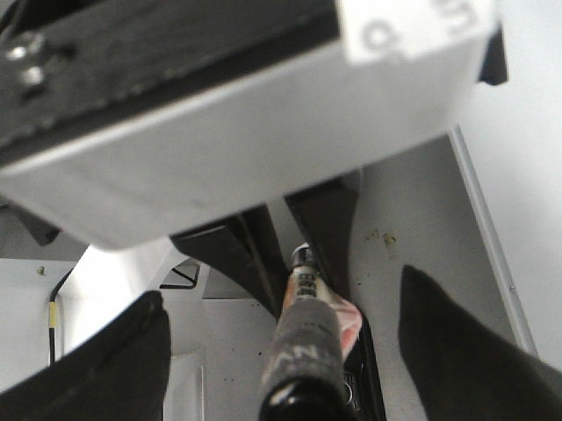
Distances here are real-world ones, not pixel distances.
(1) Work out how far pixel (234,310) is from pixel (544,353). A rough figure will do. Tell me briefly.
Solution: The Euclidean distance from pixel (234,310) to pixel (544,353) measures 17 inches.
(2) How far back from the lens is pixel (234,310)? A rough figure will do. Tell me briefly.
Solution: The distance from the camera to pixel (234,310) is 27 inches.
(3) I need the actual distance from pixel (136,239) to pixel (459,401), not the on-screen one. A rough figure will do. Tell me briefly.
Solution: distance from pixel (136,239) to pixel (459,401) is roughly 3 inches
(4) Please report the distance between the lens and pixel (414,240). A rough figure will do. Use a full sentence.
Solution: Seen from the camera, pixel (414,240) lies at a depth of 45 inches.
